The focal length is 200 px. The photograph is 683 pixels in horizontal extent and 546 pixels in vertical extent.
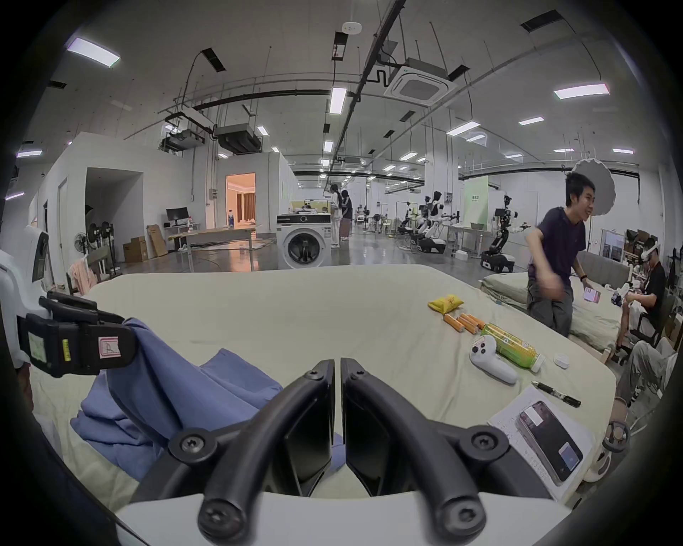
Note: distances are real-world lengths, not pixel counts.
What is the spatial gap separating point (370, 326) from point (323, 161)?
8.800 meters

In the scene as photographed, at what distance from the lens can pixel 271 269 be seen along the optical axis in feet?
9.976

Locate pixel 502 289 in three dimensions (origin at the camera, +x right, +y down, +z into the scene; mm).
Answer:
(1177, 113, 1176)

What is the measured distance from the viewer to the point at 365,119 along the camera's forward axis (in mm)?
6780

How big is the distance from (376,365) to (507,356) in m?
0.299

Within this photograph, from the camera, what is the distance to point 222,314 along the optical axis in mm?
522

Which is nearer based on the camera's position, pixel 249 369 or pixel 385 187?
pixel 249 369

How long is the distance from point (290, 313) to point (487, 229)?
526.2 centimetres

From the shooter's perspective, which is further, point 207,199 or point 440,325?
point 207,199

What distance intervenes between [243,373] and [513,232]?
4.617 metres

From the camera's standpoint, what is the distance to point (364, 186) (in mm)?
7587

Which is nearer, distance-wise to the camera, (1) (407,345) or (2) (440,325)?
(1) (407,345)

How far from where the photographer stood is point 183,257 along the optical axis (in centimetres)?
393.1

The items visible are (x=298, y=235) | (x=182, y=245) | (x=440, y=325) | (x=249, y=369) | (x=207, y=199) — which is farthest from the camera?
(x=207, y=199)

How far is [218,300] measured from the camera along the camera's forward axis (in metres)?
0.606

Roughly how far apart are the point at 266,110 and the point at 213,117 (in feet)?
7.580

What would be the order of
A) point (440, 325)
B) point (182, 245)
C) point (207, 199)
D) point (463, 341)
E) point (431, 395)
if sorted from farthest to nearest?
point (207, 199) → point (182, 245) → point (440, 325) → point (463, 341) → point (431, 395)

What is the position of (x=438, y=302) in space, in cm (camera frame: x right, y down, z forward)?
(30.0, 8.9, 58.1)

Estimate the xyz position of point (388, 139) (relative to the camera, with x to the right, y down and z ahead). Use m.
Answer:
(2.173, -6.196, 7.821)

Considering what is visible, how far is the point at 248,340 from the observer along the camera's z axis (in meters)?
0.420

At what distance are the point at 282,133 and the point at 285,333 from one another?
9.579 metres

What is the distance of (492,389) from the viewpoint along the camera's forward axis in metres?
0.266

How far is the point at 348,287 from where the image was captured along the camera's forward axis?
30.38 inches
